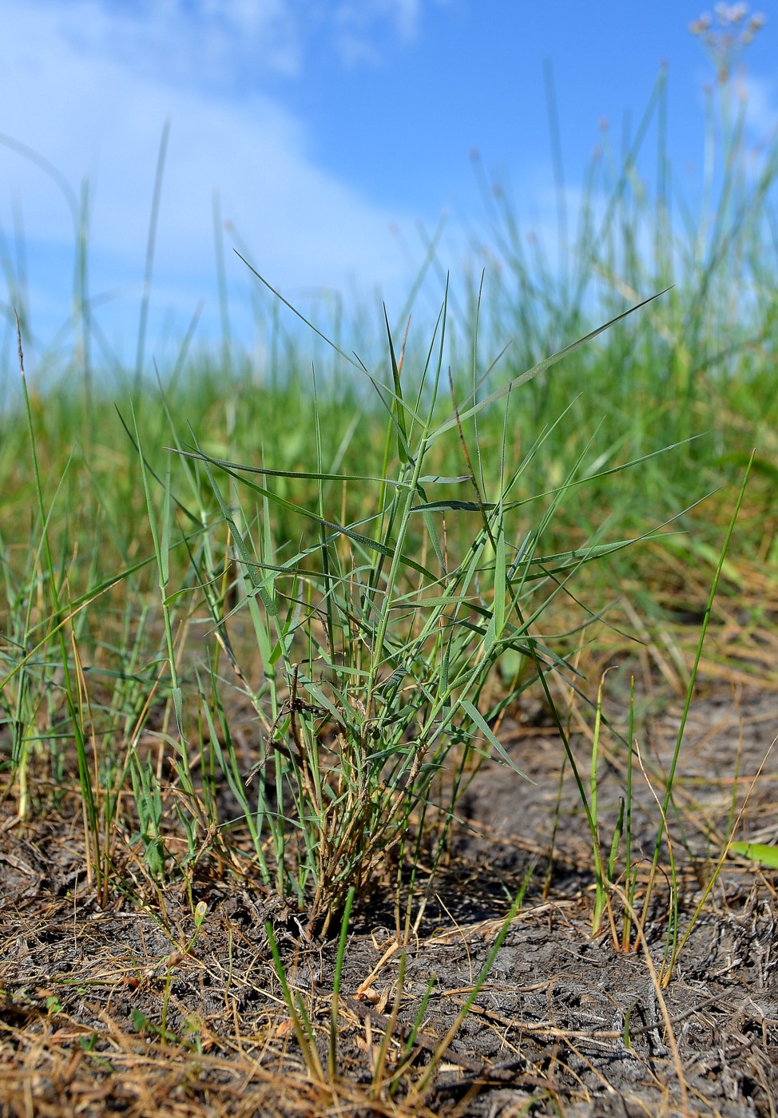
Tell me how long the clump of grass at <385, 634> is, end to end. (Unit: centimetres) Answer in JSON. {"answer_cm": 28.0}
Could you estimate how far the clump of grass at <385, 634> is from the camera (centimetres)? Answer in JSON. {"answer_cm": 49.4}
